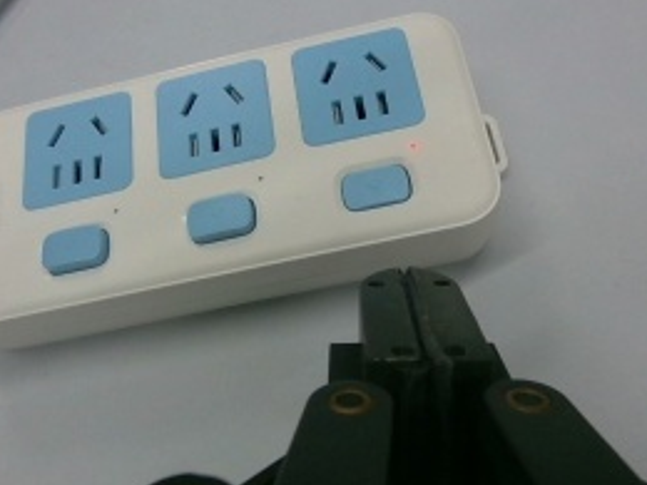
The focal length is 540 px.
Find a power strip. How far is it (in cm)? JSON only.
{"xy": [210, 180], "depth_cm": 15.0}
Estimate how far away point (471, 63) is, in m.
0.187
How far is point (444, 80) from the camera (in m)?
0.151
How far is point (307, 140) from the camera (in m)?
0.150
